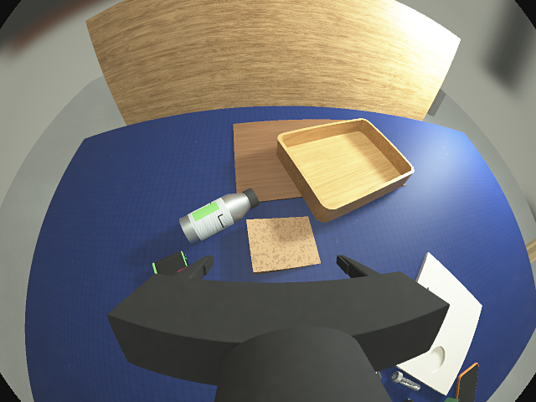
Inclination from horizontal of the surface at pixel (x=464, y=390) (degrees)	0
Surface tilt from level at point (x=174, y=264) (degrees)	0
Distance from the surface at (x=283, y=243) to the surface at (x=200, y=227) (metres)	0.12
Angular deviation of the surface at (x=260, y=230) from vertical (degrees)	79
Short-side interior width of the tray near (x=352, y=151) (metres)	0.17
